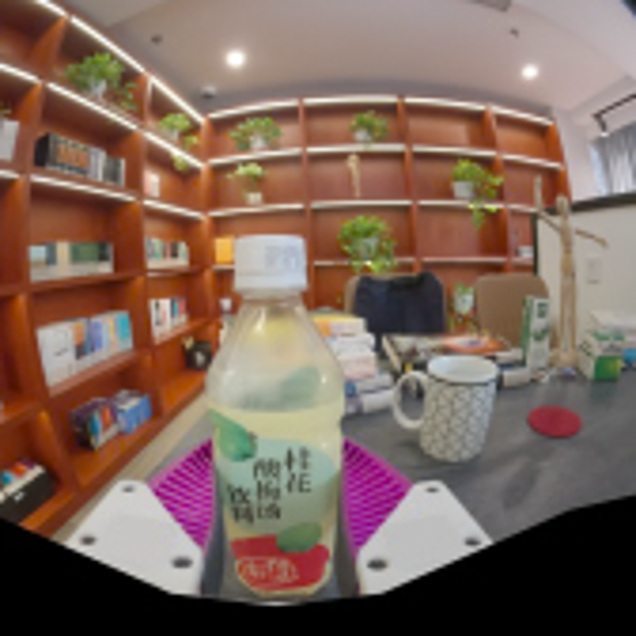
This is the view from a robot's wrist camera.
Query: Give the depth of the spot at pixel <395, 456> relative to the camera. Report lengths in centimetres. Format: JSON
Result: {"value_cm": 33.0}
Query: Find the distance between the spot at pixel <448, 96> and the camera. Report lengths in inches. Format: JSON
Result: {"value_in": 84.1}
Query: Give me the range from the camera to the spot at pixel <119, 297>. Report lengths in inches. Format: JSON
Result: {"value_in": 65.8}
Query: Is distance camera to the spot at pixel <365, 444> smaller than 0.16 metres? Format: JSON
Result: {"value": false}
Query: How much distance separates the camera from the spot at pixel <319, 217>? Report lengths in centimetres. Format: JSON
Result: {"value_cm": 250.3}
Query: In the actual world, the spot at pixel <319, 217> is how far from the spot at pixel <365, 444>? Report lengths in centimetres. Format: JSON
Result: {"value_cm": 233.8}
